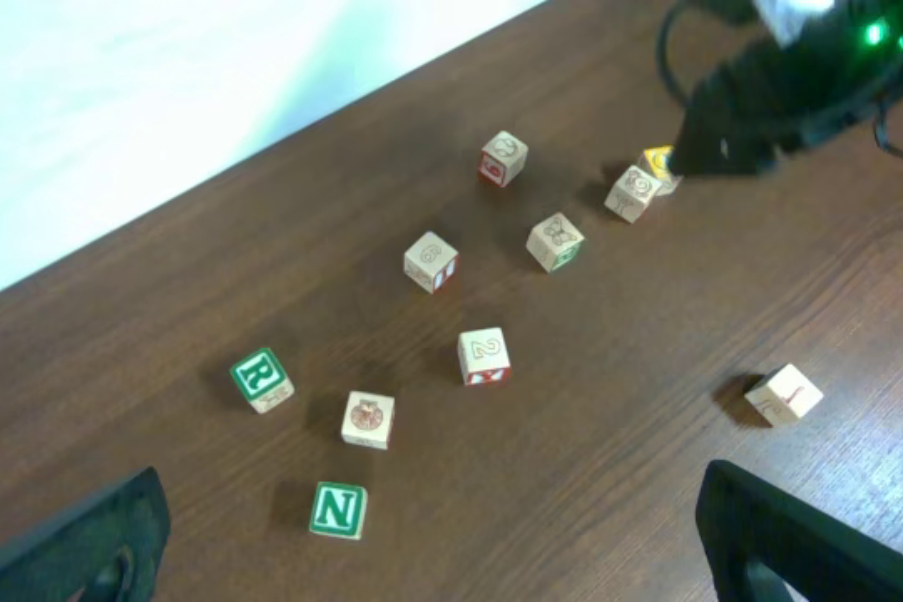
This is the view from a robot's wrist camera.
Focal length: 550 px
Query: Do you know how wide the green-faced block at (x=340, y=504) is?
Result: approximately 3.1 cm
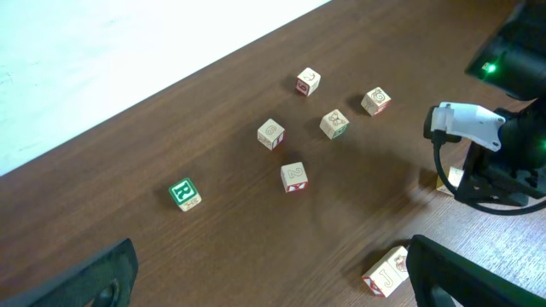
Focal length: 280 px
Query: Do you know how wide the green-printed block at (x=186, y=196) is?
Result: approximately 3.0 cm
